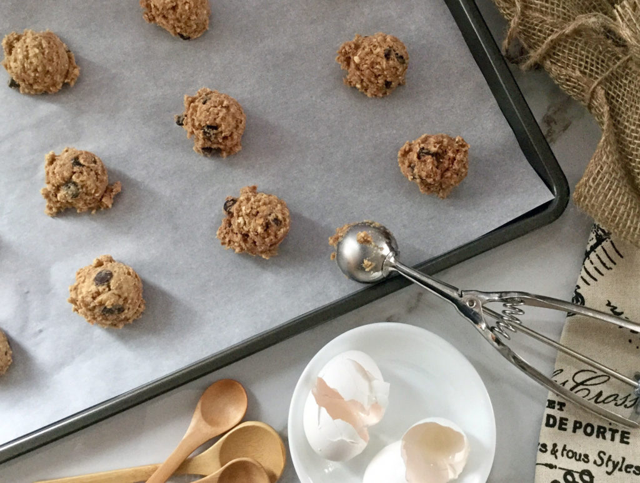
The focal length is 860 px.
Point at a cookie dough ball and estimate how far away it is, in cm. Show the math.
Pixel: (77, 182)
Edges: (44, 174), (118, 192)
Span in the image = sqrt((118 - 44)**2 + (192 - 174)**2) = 76 px
Physical span ~ 4.1 cm
Distance from the camera = focal length * physical span / span in the image = 860 * 4.1 / 76 = 46.4 cm
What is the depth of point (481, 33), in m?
0.472
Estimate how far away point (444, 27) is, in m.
0.484
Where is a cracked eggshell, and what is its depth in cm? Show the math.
Pixel: (351, 389)
Edges: (325, 458), (365, 354)
Span in the image = sqrt((365 - 325)**2 + (458 - 354)**2) = 111 px
Physical span ~ 5.6 cm
Distance from the camera = focal length * physical span / span in the image = 860 * 5.6 / 111 = 43.4 cm
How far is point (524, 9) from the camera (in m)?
0.449
